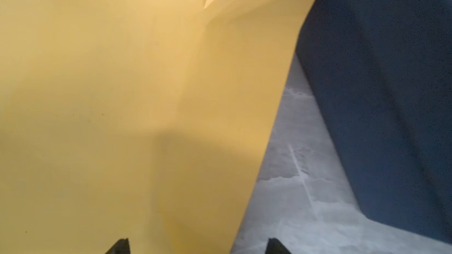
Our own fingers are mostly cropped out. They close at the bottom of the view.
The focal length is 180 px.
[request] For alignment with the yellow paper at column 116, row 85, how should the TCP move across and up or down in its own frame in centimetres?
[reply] 6.5 left, 6.1 up
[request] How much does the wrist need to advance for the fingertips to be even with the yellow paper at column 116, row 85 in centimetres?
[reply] 8.9
